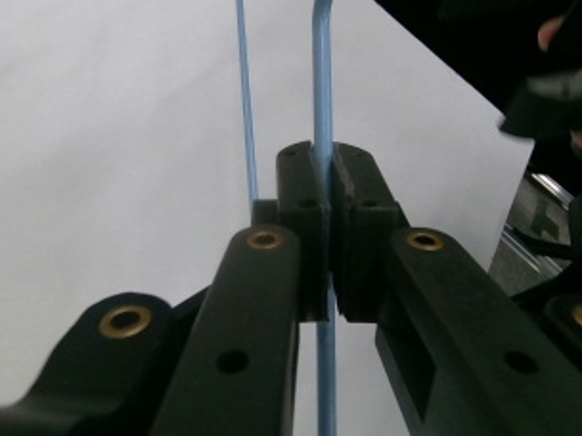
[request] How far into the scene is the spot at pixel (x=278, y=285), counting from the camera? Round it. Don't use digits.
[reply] seven centimetres
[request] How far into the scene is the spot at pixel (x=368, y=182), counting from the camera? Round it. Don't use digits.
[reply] ten centimetres
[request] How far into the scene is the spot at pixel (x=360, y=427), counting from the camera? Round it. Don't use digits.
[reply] twenty-six centimetres
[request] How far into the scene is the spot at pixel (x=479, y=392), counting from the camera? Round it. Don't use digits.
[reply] five centimetres
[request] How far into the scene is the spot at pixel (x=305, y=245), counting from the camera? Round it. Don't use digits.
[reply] nine centimetres
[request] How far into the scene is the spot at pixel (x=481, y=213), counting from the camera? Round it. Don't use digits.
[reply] forty centimetres
